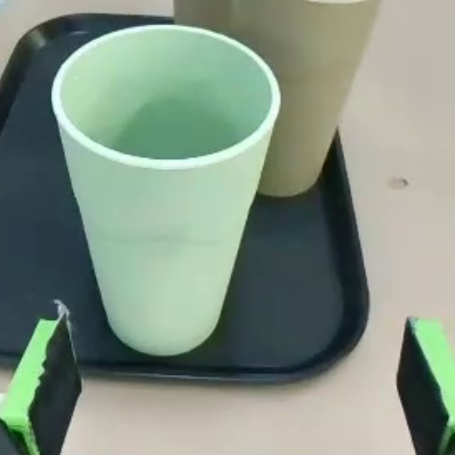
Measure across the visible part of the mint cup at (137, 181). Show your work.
Physical size: about 7.6 cm
Opposite edges: (65, 160), (247, 213)
Size in the image = sqrt((247 - 65)^2 + (213 - 160)^2) = 190 px
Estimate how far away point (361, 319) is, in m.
0.33
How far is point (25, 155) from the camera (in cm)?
41.5
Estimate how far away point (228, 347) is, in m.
0.32
